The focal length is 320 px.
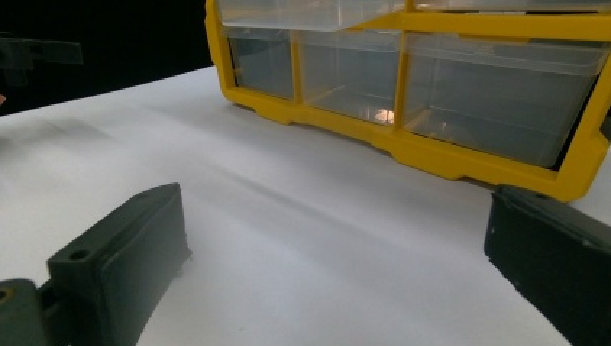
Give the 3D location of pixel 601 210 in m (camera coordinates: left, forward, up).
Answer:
(-0.202, 0.213, -0.026)

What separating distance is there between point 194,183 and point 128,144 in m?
0.131

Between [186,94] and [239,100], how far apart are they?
0.133 meters

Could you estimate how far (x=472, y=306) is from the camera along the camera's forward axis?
0.159 m

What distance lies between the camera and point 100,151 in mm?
335

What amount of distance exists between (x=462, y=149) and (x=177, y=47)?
852 mm

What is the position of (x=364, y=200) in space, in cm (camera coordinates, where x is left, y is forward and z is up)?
(-4.4, 23.9, -2.1)

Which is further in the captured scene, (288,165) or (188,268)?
(288,165)

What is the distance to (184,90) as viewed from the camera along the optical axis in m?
0.509

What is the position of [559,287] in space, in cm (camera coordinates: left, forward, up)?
(-5.4, 6.6, -2.4)

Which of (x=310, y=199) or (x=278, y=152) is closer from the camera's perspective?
(x=310, y=199)

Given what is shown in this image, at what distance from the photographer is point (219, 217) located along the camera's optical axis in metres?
0.230

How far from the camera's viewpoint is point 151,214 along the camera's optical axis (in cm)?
7.4

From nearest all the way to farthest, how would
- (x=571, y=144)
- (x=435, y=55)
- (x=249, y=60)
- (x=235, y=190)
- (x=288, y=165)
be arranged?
(x=571, y=144) → (x=435, y=55) → (x=235, y=190) → (x=288, y=165) → (x=249, y=60)

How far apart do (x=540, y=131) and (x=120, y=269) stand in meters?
0.248

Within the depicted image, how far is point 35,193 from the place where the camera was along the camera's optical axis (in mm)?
271

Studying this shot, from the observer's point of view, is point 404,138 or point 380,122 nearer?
point 404,138

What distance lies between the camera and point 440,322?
15.3 cm

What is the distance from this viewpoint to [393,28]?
0.783ft

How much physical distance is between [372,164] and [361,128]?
3.9 centimetres

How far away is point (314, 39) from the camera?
0.951 feet

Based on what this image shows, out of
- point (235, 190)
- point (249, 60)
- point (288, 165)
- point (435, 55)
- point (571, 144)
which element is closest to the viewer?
point (571, 144)

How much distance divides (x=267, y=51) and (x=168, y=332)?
29.7 cm
